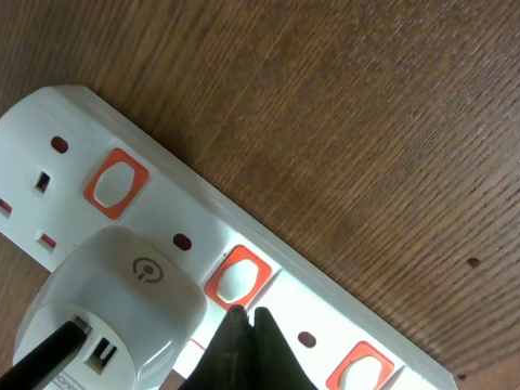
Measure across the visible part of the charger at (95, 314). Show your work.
Actual size ≈ 4.7 cm
Edge pixels: (45, 281), (171, 365)
Size in pixels = sqrt((171 - 45)^2 + (365 - 281)^2) = 151 px
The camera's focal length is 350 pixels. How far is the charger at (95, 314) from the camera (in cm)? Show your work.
Distance = focal length * actual size / size in pixels = 350 * 4.7 / 151 = 10.9 cm
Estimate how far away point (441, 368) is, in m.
0.138
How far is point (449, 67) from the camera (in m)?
0.112
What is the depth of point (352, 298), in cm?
13.9
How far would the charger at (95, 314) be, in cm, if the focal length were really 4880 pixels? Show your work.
Distance = focal length * actual size / size in pixels = 4880 * 4.7 / 151 = 151.9 cm
